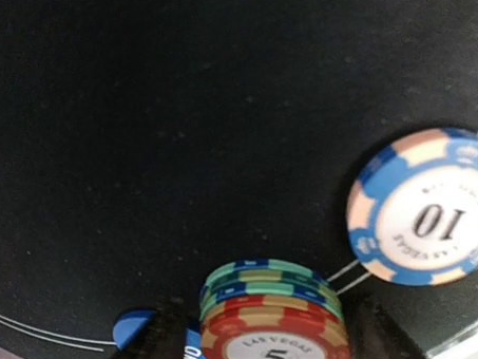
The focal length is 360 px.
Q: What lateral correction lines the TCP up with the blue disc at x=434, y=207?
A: 3.3 centimetres right.
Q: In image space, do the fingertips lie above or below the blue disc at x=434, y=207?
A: Below.
